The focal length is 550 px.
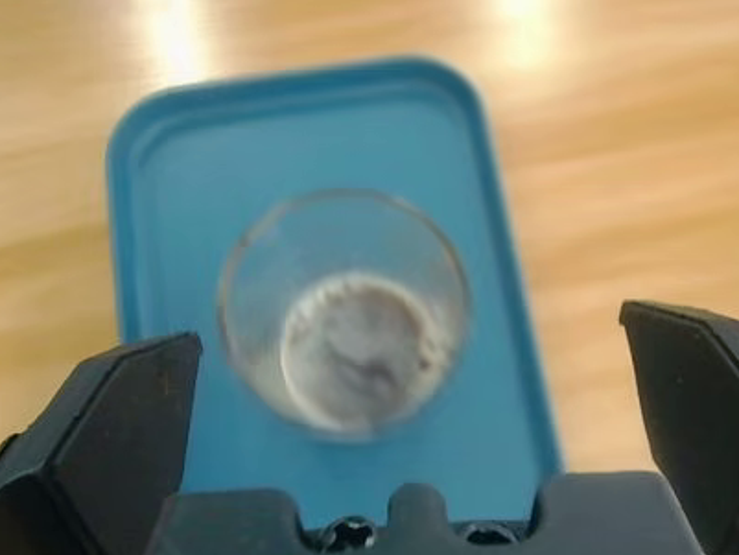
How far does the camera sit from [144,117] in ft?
0.898

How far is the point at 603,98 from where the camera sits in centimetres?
26.7

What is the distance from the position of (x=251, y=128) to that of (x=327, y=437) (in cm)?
14.8

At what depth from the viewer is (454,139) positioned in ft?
0.867

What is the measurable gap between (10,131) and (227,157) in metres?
0.104

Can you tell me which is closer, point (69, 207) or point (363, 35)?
point (69, 207)

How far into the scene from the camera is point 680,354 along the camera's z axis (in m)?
0.094

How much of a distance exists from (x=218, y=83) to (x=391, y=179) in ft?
0.297

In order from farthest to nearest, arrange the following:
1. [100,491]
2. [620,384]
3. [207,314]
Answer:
[207,314] > [620,384] > [100,491]

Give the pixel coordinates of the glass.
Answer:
(345, 310)

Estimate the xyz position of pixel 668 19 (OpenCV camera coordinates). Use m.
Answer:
(0.146, -0.125, 0.280)

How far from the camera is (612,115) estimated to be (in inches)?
10.40

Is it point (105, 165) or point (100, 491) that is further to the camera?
point (105, 165)

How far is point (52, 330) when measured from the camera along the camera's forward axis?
0.808 feet

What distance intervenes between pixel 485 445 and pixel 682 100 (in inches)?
7.42

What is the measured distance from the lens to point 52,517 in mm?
75

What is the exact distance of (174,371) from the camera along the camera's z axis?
4.26 inches

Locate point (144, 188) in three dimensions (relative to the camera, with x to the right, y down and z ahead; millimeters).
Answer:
(-100, -38, 265)
